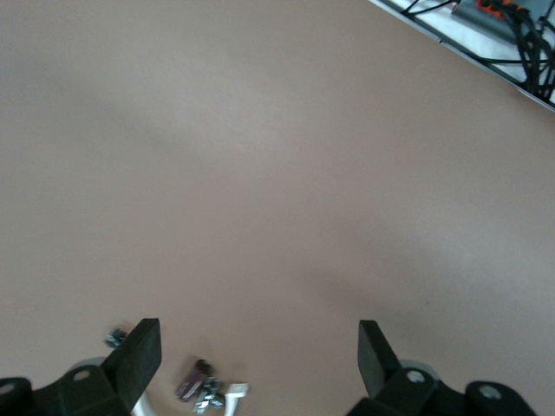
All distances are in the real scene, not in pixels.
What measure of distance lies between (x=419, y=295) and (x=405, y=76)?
1.011 feet

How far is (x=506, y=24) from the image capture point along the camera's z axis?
1.366 feet

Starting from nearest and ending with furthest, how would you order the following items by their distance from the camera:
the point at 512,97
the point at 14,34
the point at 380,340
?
the point at 380,340 < the point at 512,97 < the point at 14,34

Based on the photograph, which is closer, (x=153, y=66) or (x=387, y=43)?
(x=387, y=43)

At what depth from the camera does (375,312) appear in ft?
1.629

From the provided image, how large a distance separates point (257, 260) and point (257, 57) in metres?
0.290

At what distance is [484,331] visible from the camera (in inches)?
19.10

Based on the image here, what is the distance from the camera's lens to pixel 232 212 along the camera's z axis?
1.631ft

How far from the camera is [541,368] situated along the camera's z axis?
19.08 inches

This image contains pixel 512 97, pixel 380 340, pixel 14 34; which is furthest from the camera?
pixel 14 34

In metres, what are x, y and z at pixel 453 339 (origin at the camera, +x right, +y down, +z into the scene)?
(0.256, 0.188, 0.491)

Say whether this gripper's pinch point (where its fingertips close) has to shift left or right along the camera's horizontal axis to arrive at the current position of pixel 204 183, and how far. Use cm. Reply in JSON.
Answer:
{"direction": "left", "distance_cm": 10.2}

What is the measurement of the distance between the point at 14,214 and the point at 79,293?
0.529ft

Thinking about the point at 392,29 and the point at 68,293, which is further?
the point at 68,293

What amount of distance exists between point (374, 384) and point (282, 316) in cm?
39.7

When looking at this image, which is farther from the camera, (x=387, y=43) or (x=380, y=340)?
(x=387, y=43)

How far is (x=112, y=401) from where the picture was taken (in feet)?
0.281

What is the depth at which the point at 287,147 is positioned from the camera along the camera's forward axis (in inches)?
18.81

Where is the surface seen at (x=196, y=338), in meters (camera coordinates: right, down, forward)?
(-0.132, 0.200, 0.528)

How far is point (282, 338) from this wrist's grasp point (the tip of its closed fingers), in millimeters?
375

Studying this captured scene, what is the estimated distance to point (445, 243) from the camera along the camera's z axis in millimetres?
475

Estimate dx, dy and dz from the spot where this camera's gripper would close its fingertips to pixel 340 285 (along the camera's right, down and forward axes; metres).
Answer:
(0.099, 0.047, 0.332)

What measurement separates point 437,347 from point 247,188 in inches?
14.44

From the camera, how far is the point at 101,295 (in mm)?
534

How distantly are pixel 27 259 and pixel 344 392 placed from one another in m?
0.546

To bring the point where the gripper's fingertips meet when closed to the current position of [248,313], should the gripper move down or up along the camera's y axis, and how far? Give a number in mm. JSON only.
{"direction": "down", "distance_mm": 93}

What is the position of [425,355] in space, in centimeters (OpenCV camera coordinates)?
(21.6, 21.5, 49.8)
